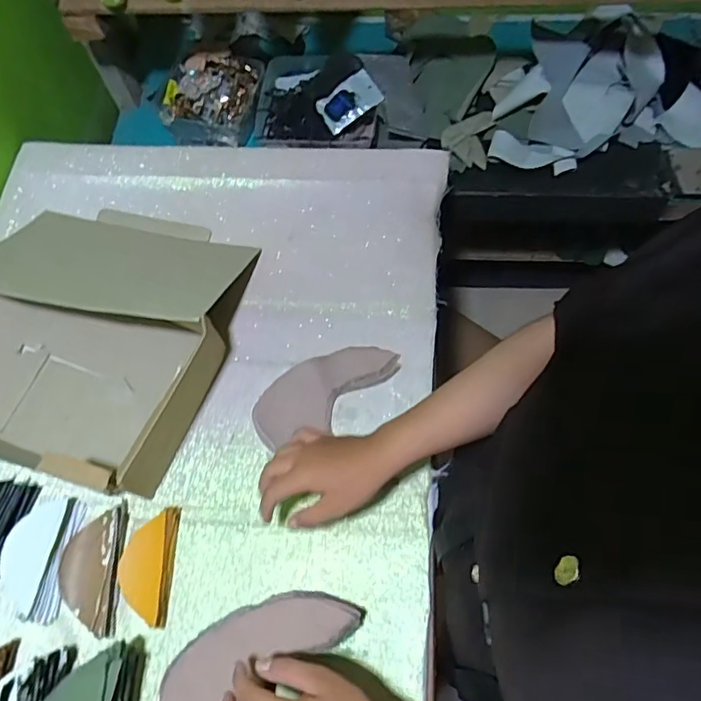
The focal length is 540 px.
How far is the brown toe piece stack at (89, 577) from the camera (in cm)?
56.6
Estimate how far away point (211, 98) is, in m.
0.91
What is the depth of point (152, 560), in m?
0.55
